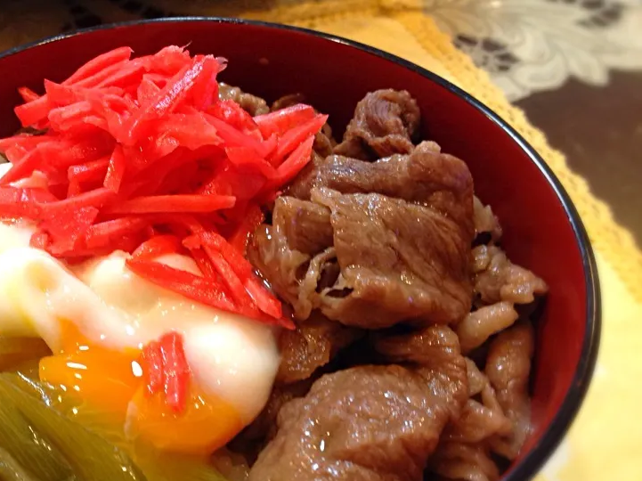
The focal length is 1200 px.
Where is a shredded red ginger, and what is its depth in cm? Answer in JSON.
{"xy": [150, 172], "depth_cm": 20.7}
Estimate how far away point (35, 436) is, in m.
0.191
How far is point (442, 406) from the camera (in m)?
0.192
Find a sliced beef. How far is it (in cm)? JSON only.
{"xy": [361, 444], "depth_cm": 18.8}
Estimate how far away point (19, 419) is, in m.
0.192
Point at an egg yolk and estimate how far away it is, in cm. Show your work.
Pixel: (134, 400)
Edges: (44, 357), (228, 441)
Span in the image = sqrt((228 - 44)^2 + (441 - 357)^2) = 202 px
Physical span ≈ 3.3 cm
Distance = focal length * physical span / span in the image = 1200 * 3.3 / 202 = 19.6 cm
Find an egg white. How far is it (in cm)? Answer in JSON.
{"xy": [84, 297], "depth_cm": 20.4}
